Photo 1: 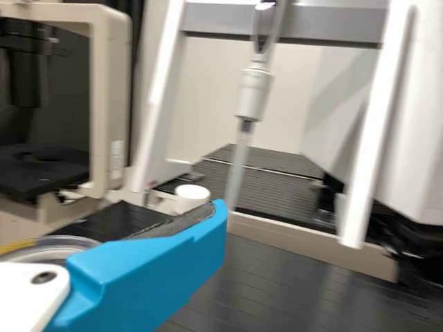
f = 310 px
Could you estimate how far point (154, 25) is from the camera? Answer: 137.3 centimeters
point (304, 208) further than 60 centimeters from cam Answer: No
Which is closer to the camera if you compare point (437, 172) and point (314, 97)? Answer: Point (437, 172)
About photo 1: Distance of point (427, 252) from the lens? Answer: 31.8 centimeters
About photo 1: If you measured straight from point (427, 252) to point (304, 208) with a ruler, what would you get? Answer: 16.4 centimeters
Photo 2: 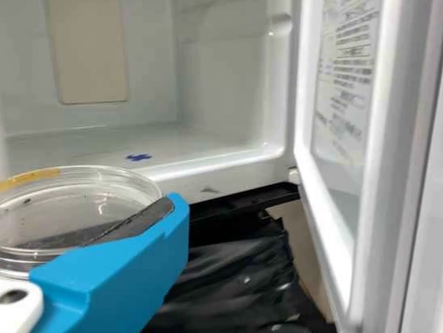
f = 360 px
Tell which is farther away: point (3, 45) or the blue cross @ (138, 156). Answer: Point (3, 45)
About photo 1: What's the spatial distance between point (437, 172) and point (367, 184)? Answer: 6.3 centimeters
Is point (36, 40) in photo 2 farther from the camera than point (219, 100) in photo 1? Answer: No
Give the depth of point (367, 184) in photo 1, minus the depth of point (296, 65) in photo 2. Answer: -5.1 centimeters
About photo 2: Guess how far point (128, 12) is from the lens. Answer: 52.9 centimeters
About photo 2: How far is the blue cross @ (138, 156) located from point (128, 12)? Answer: 25.8 centimeters
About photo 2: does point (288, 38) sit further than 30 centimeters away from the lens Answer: Yes
